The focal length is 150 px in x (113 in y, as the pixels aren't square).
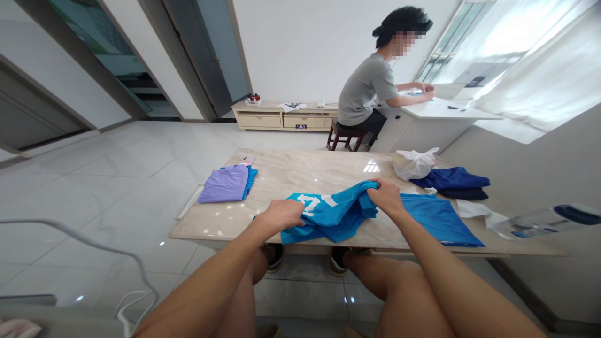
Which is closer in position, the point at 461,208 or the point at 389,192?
the point at 389,192

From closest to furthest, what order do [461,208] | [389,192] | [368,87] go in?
[389,192] → [461,208] → [368,87]

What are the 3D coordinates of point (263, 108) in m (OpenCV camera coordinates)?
(-0.447, -1.050, 1.900)

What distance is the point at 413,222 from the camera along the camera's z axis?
30.9cm

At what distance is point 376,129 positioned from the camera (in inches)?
52.48

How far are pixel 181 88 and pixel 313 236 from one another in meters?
3.01

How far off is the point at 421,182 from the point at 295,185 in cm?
61.9

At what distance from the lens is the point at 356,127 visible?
135.3 cm

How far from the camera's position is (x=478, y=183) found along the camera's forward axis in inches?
26.54

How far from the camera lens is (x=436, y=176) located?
0.70 m

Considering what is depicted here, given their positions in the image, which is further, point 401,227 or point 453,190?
point 453,190

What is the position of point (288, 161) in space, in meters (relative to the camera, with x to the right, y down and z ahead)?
(-0.056, -0.069, 0.884)

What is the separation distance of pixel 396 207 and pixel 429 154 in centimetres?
57.4

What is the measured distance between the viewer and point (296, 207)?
324 mm

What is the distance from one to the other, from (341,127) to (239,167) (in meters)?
1.11

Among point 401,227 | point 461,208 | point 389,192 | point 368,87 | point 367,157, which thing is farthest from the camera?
point 368,87

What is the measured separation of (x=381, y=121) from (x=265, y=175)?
46.56 inches

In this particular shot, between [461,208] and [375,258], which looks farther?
[461,208]

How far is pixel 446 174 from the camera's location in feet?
2.32

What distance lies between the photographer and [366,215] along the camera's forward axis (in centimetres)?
50.2

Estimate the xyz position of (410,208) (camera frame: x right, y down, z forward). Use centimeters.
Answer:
(43.9, 20.2, 57.0)

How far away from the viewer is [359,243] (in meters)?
0.49

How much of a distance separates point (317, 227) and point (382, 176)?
0.52 meters
